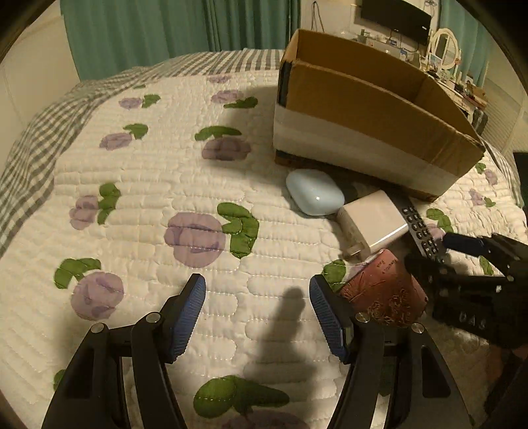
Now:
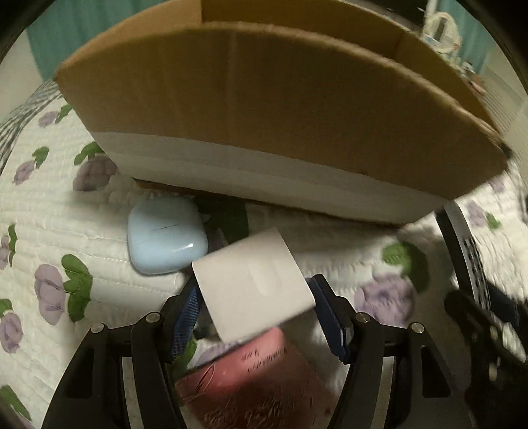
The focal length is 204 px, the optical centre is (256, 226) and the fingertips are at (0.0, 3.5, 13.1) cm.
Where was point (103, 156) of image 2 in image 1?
[235, 137]
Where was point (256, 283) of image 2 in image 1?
[380, 216]
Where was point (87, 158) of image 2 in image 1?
[213, 137]
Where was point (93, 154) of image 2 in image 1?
[219, 135]
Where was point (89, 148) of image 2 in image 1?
[210, 130]
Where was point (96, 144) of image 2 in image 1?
[221, 127]
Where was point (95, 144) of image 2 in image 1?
[214, 127]
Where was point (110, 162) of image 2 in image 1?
[244, 142]
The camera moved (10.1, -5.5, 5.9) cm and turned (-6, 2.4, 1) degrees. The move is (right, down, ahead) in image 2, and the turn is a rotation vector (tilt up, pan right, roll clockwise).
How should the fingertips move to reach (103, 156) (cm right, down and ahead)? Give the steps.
In image 1: (235, 137)
Lens distortion: too large to triangulate
Depth ≈ 13.9 cm
Right of the camera ≈ -13.9 cm
Down from the camera ≈ -6.3 cm
Offset = (right, down, depth) - fingertips = (-13.9, -6.3, 13.9) - (0.0, 3.5, 13.1) = (-13.9, -9.8, 0.8) cm
Between the fingers? no
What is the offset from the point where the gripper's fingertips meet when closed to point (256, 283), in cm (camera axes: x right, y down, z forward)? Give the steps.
In image 1: (380, 216)
Lens distortion: too large to triangulate
Depth ≈ 9.6 cm
Right of the camera = (x - centre x) × depth / focal length = (256 - 256) × 9.6 / 204 = 0.0 cm
Down from the camera = (y - centre y) × depth / focal length = (283 - 226) × 9.6 / 204 = 2.7 cm
Offset = (right, down, depth) - fingertips = (0.0, 2.7, 9.6) - (0.0, 3.5, 13.1) = (0.0, -0.8, -3.5) cm
Between the fingers? maybe
